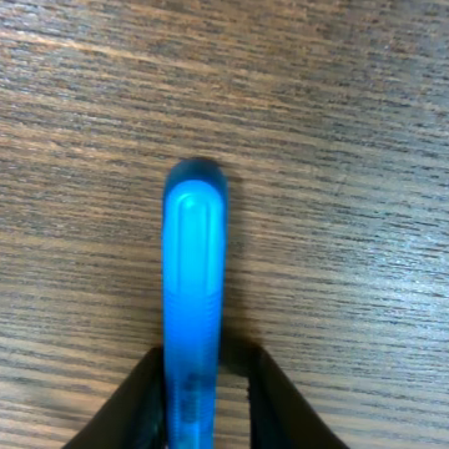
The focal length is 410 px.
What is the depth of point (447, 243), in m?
0.076
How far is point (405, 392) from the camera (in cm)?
10.2
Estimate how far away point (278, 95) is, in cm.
6.1
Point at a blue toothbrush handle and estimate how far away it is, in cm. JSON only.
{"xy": [195, 192], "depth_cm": 6.1}
